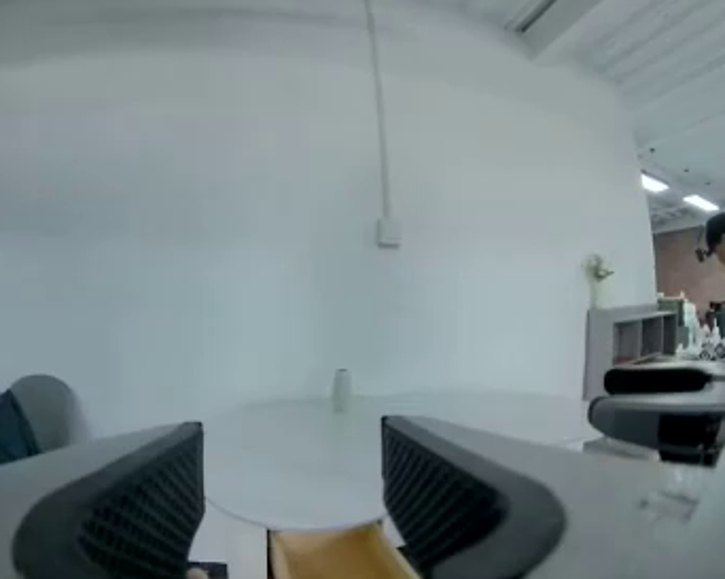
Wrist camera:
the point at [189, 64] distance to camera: 34.2 in.
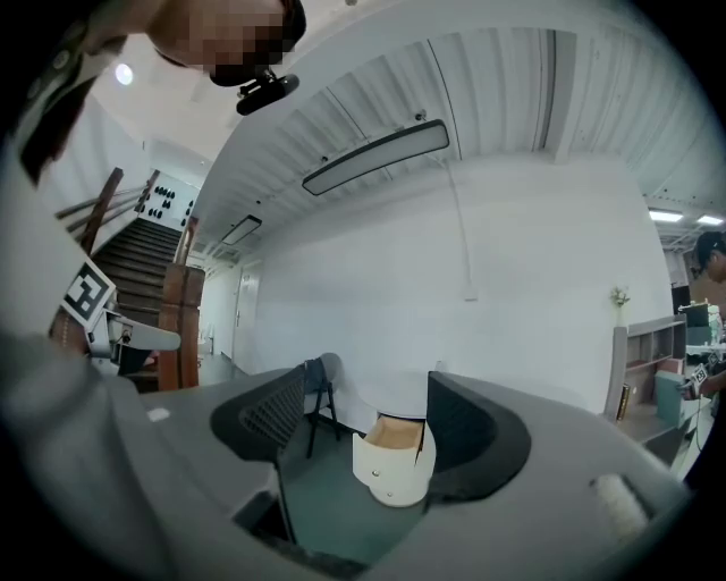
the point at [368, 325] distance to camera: 55.9 in.
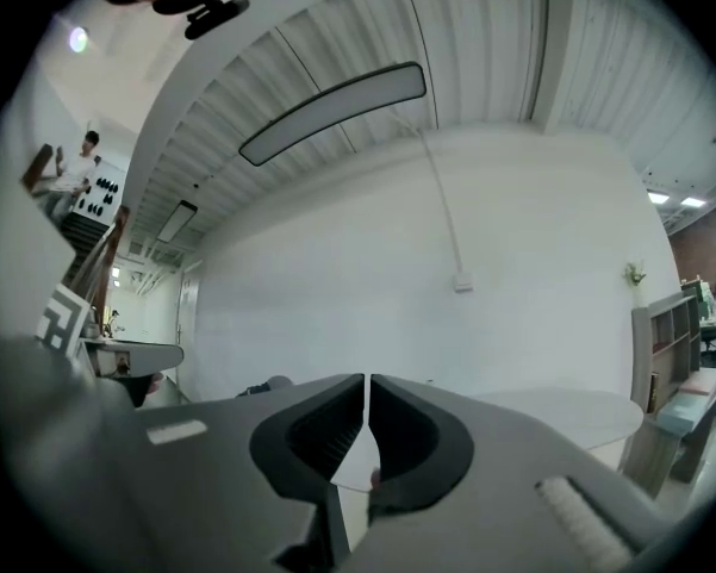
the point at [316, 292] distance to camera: 45.7 in.
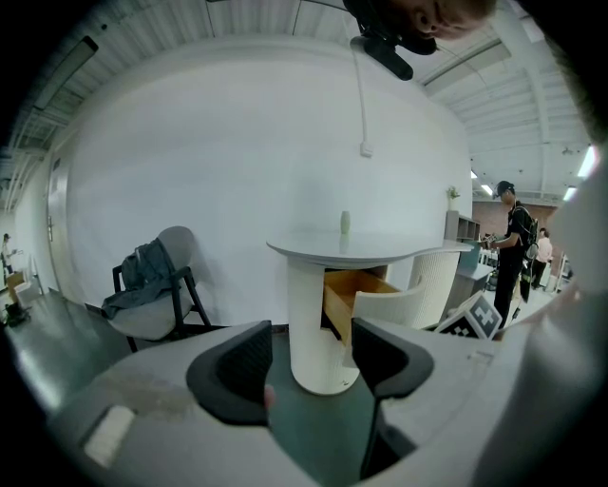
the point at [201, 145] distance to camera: 24.1 in.
